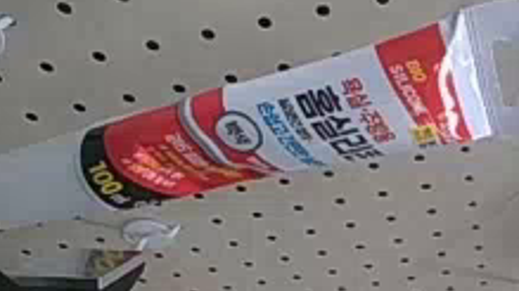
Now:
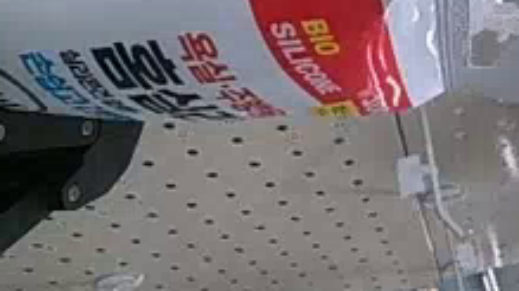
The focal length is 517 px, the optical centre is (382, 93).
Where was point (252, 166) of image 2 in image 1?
[395, 242]
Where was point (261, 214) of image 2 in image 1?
[388, 287]
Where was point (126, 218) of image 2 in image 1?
[273, 277]
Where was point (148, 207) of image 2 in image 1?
[295, 269]
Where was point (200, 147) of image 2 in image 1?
[357, 221]
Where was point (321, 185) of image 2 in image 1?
[448, 265]
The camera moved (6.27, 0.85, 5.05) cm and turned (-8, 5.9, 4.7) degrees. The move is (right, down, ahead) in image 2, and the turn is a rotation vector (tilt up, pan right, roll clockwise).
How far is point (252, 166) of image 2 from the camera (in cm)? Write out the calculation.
In image 1: (395, 242)
Lens distortion: small
Without the rotation = (395, 242) rotated by (8, -5.9, -4.7) degrees = (351, 167)
Disparity in x = 351 - 252 = 99 px
Pixels from centre = 351 - 382 = -31 px
Depth = (focal length * move right - pixels from centre * move ahead) / disparity = (517 * 6.27 - (-31) * 5.05) / 99 = (3241.59 - (-156.55)) / 99 = 3398.14 / 99 = 34.3 cm
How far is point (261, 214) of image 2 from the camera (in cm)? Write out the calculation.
In image 1: (388, 287)
Lens distortion: small
Without the rotation = (388, 287) rotated by (8, -5.9, -4.7) degrees = (348, 210)
Disparity in x = 348 - 261 = 87 px
Pixels from centre = 348 - 382 = -34 px
Depth = (focal length * move right - pixels from centre * move ahead) / disparity = (517 * 6.27 - (-34) * 5.05) / 87 = (3241.59 - (-171.7)) / 87 = 3413.29 / 87 = 39.2 cm
